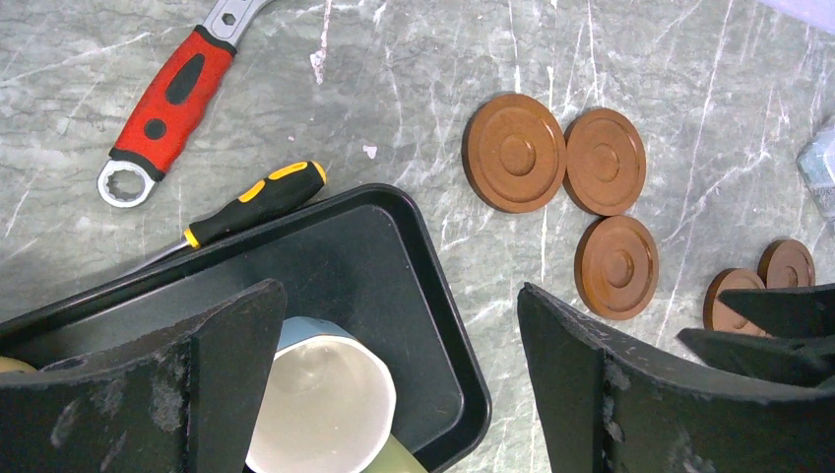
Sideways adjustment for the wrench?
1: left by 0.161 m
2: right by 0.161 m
1: left by 0.161 m
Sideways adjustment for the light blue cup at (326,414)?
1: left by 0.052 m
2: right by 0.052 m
1: left by 0.052 m
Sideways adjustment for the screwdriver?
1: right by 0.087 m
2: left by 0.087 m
2: left by 0.087 m
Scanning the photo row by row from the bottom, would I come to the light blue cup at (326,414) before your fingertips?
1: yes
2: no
1: yes
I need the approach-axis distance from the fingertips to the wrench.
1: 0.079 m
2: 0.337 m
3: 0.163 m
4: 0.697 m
3: 0.163 m
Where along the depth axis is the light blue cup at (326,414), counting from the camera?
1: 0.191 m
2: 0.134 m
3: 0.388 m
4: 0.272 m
4: 0.272 m
